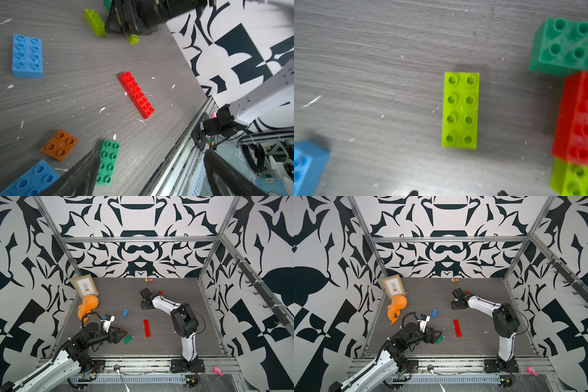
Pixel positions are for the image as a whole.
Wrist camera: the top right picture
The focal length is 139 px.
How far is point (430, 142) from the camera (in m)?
0.15
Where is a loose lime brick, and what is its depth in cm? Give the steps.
Location: (460, 110)
Endpoints: (443, 110), (478, 111)
Apparent span = √((478 − 443)² + (111 − 110)²) = 35 px
Actual span ≈ 3.2 cm
Depth = focal length × actual span ÷ apparent span = 139 × 3.2 ÷ 35 = 12.7 cm
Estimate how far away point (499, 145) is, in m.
0.14
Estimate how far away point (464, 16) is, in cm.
14.7
